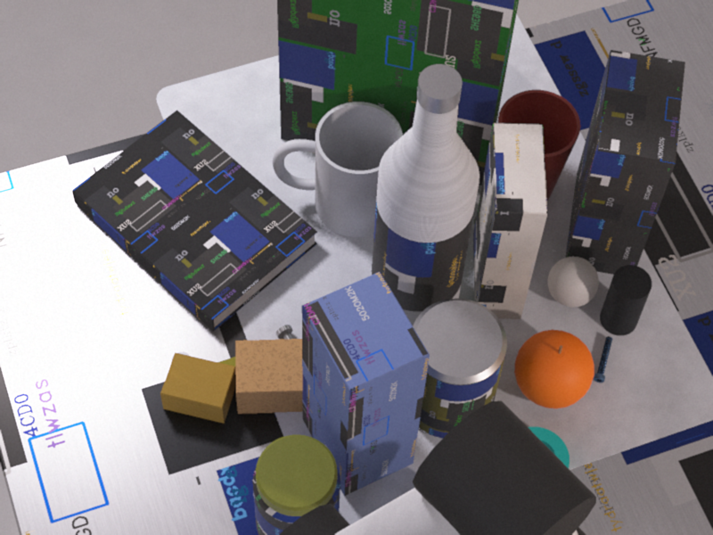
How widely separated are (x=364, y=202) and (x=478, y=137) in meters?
0.113

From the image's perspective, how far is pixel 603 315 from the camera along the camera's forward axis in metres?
1.288

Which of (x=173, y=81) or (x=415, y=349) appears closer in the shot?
(x=415, y=349)

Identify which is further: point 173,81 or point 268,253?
point 173,81

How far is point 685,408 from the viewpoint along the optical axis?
1263 mm

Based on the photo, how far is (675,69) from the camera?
1.214m

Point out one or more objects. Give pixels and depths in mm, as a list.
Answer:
- box (269, 375): 1224 mm
- block (199, 387): 1230 mm

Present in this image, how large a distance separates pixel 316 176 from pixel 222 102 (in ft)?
0.517

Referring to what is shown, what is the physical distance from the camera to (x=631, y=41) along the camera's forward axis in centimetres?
145.6

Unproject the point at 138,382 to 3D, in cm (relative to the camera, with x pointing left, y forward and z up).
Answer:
(18.0, 126.3, -9.4)

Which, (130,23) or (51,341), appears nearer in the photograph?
(51,341)

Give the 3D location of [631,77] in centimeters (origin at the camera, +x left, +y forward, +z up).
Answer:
(-21.7, 120.9, 15.0)

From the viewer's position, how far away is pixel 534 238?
1186 mm

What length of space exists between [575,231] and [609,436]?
0.564 feet

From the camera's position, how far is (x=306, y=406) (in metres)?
1.213

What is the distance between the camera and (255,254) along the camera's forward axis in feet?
4.273

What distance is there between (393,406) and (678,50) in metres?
0.537

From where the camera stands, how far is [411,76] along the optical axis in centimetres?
125.9
